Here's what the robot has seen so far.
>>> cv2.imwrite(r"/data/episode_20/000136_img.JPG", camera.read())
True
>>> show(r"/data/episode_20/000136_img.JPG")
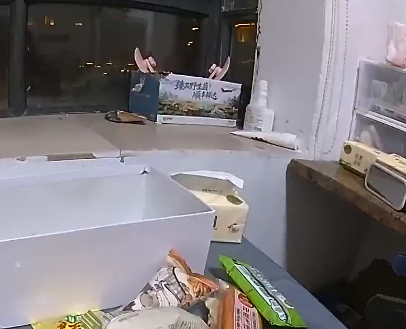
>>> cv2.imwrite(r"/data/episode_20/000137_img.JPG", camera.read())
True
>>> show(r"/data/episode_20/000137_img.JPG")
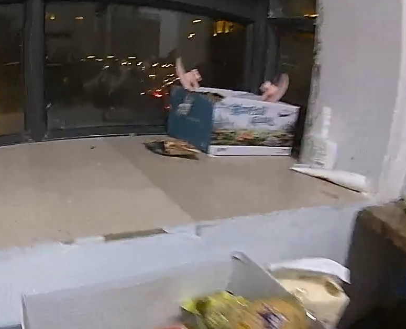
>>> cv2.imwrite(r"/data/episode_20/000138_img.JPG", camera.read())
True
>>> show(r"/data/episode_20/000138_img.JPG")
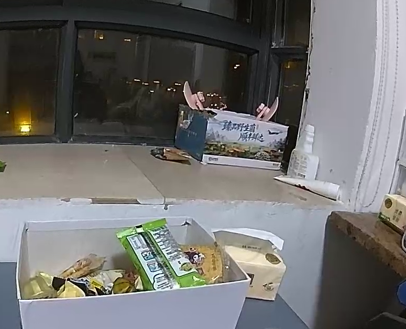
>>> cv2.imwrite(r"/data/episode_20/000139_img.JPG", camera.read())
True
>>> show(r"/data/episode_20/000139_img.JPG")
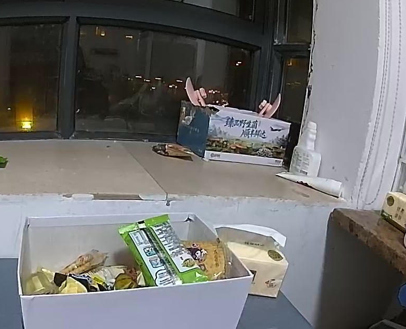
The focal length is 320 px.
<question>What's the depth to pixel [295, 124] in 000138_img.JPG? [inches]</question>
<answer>45.1</answer>
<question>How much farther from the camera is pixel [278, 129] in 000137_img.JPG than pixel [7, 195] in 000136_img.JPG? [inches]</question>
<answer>19.5</answer>
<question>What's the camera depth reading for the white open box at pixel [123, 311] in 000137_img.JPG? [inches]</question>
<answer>13.6</answer>
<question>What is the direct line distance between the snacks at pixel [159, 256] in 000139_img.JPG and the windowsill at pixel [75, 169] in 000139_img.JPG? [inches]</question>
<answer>14.8</answer>
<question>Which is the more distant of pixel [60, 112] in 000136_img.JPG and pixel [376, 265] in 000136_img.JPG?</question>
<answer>pixel [376, 265] in 000136_img.JPG</answer>
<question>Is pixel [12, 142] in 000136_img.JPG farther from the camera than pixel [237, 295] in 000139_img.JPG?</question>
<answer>Yes.</answer>
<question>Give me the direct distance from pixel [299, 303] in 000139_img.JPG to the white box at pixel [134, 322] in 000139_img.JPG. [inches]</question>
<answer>28.0</answer>
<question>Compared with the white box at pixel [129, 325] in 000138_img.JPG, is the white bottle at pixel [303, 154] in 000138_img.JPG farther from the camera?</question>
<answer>Yes.</answer>
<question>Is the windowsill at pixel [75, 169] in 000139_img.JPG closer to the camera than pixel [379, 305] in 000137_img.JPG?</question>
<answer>Yes.</answer>
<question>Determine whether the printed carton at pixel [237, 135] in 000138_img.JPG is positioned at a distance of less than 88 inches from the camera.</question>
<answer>Yes.</answer>
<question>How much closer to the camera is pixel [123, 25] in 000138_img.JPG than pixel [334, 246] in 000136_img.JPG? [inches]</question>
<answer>6.6</answer>
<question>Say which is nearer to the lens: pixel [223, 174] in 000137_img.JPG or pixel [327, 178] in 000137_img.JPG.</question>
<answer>pixel [223, 174] in 000137_img.JPG</answer>
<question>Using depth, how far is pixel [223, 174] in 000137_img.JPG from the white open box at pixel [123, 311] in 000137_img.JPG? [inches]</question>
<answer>16.3</answer>
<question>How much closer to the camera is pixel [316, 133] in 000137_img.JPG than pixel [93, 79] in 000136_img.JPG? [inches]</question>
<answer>7.9</answer>
